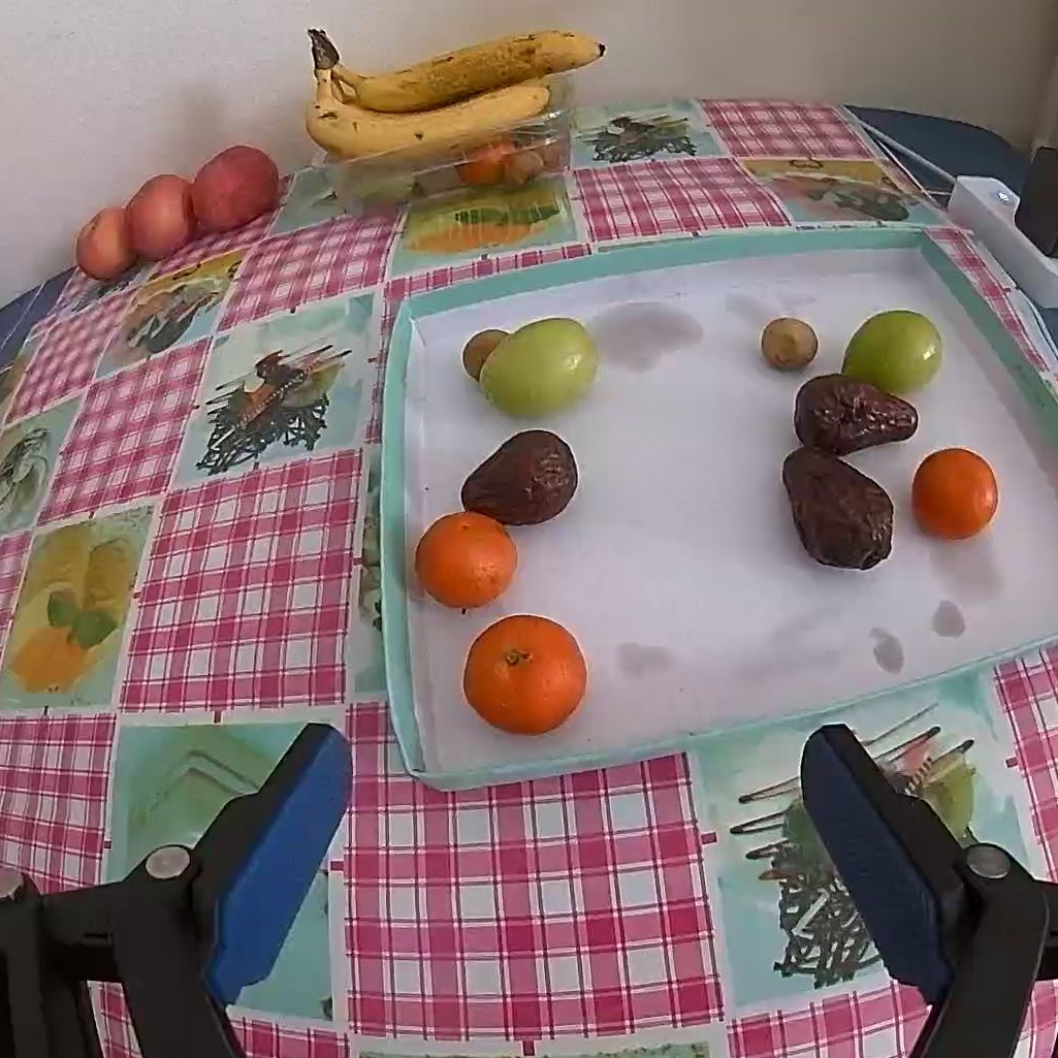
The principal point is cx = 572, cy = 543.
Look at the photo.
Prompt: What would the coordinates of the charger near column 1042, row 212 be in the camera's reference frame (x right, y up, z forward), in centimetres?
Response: (28.8, 21.4, 26.4)

